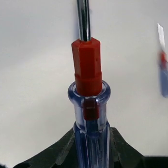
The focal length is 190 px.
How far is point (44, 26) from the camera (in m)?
0.290
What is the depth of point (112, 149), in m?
0.097
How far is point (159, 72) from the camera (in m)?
0.436
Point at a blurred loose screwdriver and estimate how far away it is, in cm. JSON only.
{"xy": [164, 80], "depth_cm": 43.7}
